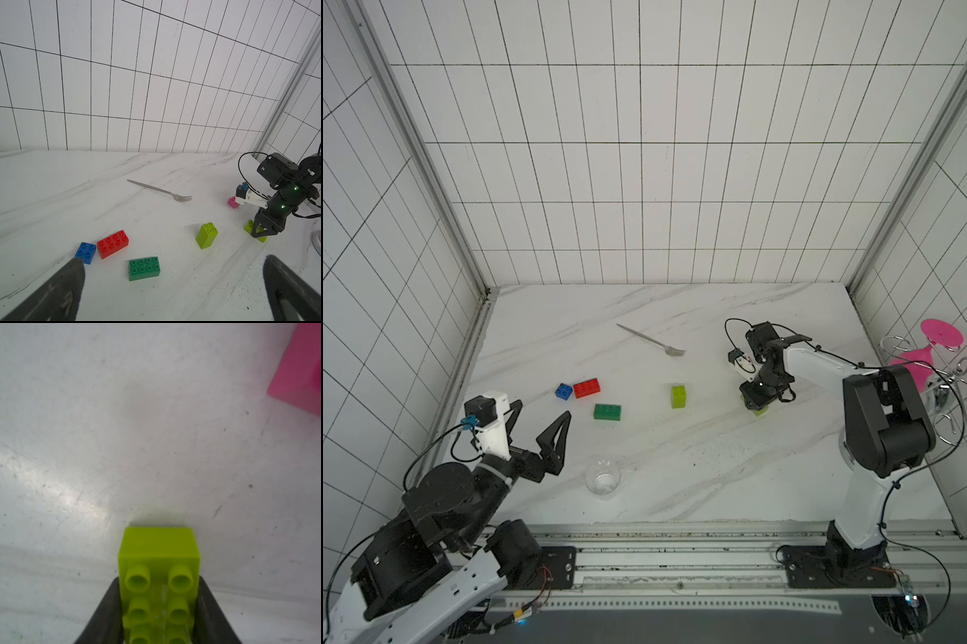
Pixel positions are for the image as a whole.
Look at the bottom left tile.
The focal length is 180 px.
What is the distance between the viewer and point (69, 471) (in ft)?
0.262

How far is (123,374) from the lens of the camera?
68 mm

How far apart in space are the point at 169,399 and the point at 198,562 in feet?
0.203

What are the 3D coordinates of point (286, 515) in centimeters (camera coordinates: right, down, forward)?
(6.0, 1.4, 8.8)

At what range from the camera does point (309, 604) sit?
106 mm

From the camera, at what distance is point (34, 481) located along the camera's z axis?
3.19 inches

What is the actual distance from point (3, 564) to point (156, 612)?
3.31 inches

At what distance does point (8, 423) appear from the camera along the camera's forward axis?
7.3 cm

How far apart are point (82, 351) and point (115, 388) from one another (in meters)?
0.016

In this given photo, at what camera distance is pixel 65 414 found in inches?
2.84

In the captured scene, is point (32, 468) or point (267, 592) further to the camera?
point (267, 592)

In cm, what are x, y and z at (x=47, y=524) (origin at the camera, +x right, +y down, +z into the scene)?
(-5.5, 1.9, 8.8)

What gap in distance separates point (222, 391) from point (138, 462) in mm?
42

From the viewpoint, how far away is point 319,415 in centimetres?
7.1

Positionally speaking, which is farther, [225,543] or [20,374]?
[225,543]

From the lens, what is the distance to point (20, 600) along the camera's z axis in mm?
104
